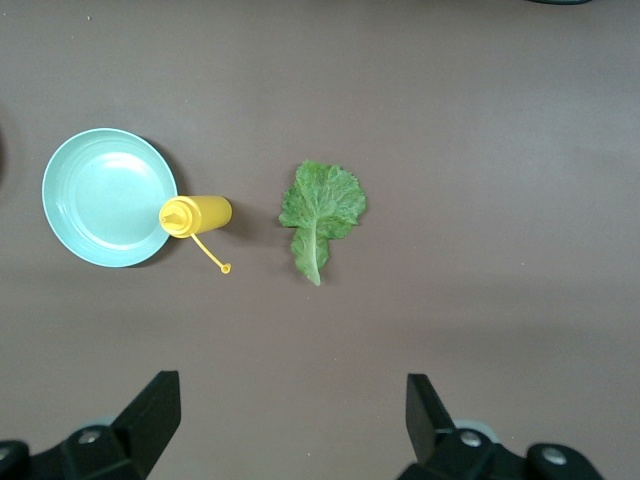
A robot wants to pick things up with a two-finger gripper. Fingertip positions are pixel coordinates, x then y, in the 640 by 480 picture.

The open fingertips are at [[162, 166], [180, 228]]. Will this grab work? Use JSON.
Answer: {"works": false, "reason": "finger_hits_object"}

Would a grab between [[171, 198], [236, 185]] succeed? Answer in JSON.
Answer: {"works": false, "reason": "slips"}

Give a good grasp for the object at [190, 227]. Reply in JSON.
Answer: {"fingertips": [[179, 184], [193, 248]]}

